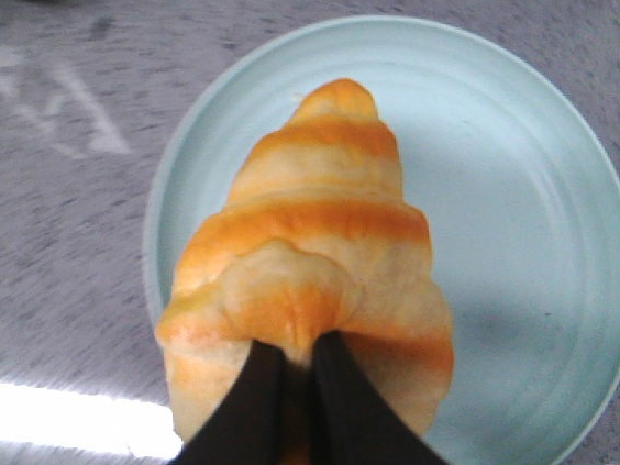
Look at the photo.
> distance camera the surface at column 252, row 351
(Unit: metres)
roughly 0.105 m
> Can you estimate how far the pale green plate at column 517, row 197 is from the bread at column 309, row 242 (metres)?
roughly 0.161 m
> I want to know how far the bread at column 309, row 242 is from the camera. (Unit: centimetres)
roughly 12.2 cm
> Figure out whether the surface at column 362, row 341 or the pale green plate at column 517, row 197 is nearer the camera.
the surface at column 362, row 341
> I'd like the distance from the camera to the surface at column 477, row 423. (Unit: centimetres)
roughly 23.2 cm
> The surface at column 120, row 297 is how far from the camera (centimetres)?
roughly 22.3 cm
